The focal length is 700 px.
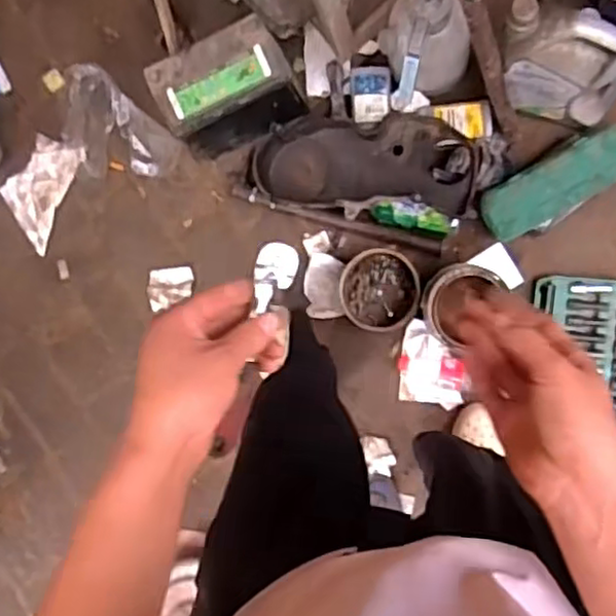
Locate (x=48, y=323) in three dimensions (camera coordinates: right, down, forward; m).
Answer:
(-0.519, 0.041, 1.506)

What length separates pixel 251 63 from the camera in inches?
48.34

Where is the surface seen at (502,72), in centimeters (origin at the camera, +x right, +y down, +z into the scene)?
(32.0, -37.4, 113.6)

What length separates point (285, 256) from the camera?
47.8 cm

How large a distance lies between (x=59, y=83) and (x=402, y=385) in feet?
2.916

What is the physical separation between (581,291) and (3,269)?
115.5cm

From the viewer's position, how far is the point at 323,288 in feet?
4.547

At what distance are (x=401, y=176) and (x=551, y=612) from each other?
101.3 centimetres

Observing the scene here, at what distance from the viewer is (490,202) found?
4.000ft

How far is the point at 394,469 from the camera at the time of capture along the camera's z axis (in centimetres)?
134.7

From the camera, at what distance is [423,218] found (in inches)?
50.60

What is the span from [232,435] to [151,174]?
1.063 metres

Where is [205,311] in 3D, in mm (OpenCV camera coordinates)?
(-63, 4, 461)

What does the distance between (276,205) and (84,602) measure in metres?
1.032

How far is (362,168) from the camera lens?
1311 millimetres

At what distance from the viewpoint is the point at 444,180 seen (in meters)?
1.272

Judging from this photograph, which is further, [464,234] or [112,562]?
[464,234]

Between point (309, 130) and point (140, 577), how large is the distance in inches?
41.24

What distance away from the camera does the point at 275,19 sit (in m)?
1.171
